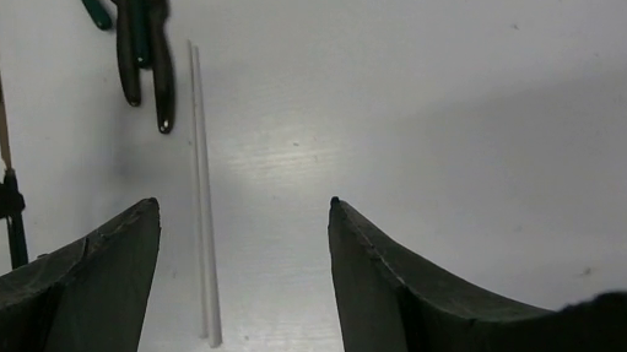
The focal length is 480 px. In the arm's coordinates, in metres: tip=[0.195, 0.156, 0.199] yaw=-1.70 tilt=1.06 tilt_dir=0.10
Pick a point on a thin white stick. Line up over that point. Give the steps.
Thin white stick: pixel (212, 290)
Where the gripper would land: (359, 217)
Error right in the image ≈ -0.109 m
Error up in the image ≈ -0.054 m
Image right, in the arm's axes = (cos(yaw), sin(yaw)) = (cos(-1.70), sin(-1.70)) = (-0.129, -0.992)
Image up, in the arm's axes = (-sin(yaw), cos(yaw)) = (0.992, -0.129)
Move = error right * image right + error up * image up = -0.109 * (-0.129, -0.992) + (-0.054) * (0.992, -0.129) = (-0.040, 0.115) m
New position = tip + move = (0.195, 0.156) + (-0.040, 0.115) = (0.155, 0.271) m
Distance to move = sqrt((-0.040)^2 + 0.115^2) = 0.122 m
Lined up before moving (within 0.02 m)? 0.122 >= 0.02, so no
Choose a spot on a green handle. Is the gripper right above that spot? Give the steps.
Green handle: pixel (100, 17)
Where the gripper would land: (359, 217)
Error right in the image ≈ -0.219 m
Error up in the image ≈ 0.172 m
Image right, in the arm's axes = (cos(yaw), sin(yaw)) = (cos(-1.70), sin(-1.70)) = (-0.129, -0.992)
Image up, in the arm's axes = (-sin(yaw), cos(yaw)) = (0.992, -0.129)
Move = error right * image right + error up * image up = -0.219 * (-0.129, -0.992) + 0.172 * (0.992, -0.129) = (0.199, 0.195) m
New position = tip + move = (0.195, 0.156) + (0.199, 0.195) = (0.394, 0.351) m
Distance to move = sqrt(0.199^2 + 0.195^2) = 0.279 m
Lined up (within 0.02 m)? 0.279 >= 0.02, so no
